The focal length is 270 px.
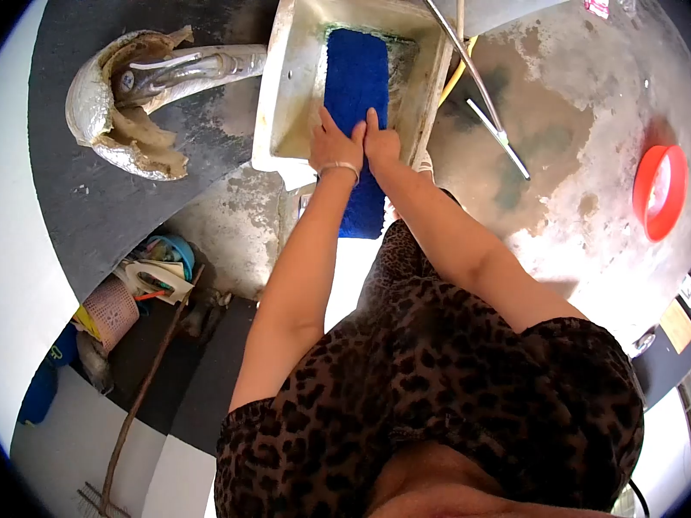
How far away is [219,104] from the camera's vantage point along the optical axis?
438 millimetres

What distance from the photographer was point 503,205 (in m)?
1.07

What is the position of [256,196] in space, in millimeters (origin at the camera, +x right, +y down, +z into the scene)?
(-414, -286, 1157)

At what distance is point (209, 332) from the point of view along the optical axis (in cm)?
151.9

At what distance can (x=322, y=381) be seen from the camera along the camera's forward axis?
23.6cm

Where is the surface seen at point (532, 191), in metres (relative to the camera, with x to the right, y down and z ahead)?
(0.893, -0.313, 1.010)

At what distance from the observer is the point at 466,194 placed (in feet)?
3.46

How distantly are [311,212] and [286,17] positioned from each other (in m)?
0.46

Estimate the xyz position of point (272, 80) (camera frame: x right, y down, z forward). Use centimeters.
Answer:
(-16.3, -38.4, 46.6)

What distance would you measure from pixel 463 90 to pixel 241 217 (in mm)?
1154

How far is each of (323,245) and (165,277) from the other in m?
1.29

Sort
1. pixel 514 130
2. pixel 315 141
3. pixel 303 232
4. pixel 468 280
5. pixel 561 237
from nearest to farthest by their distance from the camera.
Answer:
pixel 468 280 → pixel 303 232 → pixel 315 141 → pixel 514 130 → pixel 561 237

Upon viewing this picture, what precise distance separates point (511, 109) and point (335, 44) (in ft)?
2.76

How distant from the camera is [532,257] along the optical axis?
122.2 centimetres

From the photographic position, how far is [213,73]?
0.14m

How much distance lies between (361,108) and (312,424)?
0.48 metres

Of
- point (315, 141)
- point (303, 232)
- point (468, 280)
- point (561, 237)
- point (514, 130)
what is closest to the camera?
point (468, 280)

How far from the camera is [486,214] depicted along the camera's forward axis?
43.52 inches

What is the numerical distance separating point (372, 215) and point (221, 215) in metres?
1.03

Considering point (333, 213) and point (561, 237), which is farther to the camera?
point (561, 237)

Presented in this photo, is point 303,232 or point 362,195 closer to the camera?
point 303,232

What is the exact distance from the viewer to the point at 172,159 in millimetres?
147
